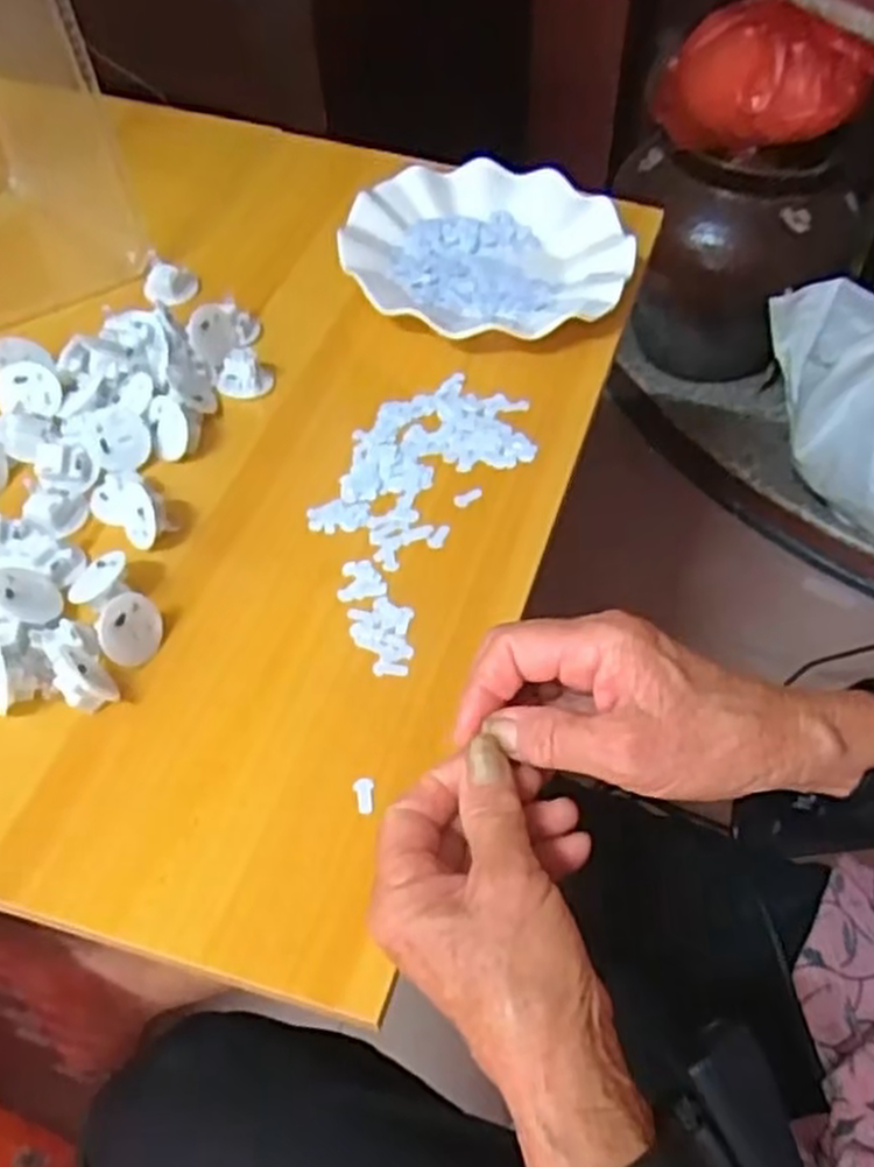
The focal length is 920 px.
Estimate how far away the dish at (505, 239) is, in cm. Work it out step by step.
Endpoints: (337, 250), (636, 250)
Physical span ≈ 19.5 cm
Apparent span = 636 - 337 = 299 px
Distance = focal length * physical span / apparent span = 920 * 19.5 / 299 = 60.0 cm
